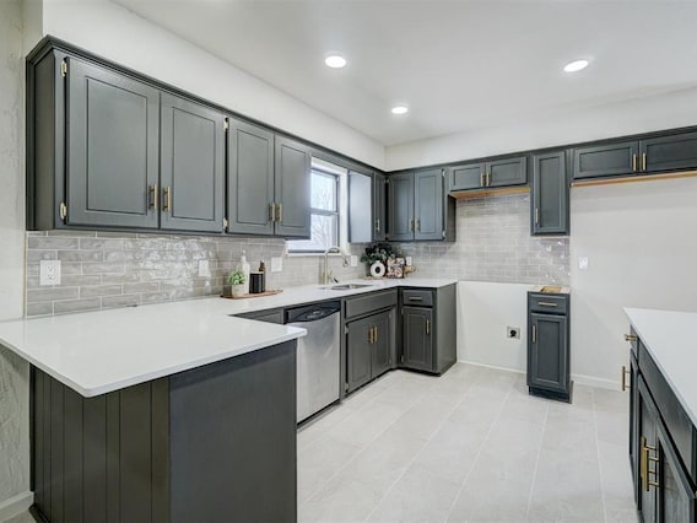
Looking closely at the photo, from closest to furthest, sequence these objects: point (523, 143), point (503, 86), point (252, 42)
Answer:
point (252, 42) → point (503, 86) → point (523, 143)

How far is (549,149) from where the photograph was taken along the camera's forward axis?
356 cm

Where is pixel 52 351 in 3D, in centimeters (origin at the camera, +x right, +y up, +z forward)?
(-103, -31, 131)

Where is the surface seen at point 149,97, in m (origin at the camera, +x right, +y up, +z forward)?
(-1.12, 0.92, 2.11)

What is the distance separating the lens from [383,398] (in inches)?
125

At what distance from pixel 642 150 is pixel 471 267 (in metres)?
1.87

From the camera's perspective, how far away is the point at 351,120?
3808 millimetres

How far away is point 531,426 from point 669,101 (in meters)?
2.89

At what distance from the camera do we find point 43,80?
1831 mm

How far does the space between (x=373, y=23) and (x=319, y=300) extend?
6.02 ft

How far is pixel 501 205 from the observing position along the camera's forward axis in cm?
412

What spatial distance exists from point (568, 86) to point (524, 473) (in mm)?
2885

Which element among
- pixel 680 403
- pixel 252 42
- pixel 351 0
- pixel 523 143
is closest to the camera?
pixel 680 403

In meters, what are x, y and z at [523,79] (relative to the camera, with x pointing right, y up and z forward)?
(1.36, 1.42, 2.89)

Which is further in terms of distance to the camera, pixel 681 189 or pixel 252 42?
pixel 681 189

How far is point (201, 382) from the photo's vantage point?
1.22 metres

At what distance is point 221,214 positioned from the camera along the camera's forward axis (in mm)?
2509

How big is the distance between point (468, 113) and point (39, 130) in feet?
10.8

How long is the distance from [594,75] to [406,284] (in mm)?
2344

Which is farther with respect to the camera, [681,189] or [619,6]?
[681,189]

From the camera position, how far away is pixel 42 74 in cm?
184

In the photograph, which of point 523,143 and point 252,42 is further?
point 523,143

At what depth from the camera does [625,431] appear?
2.62 metres
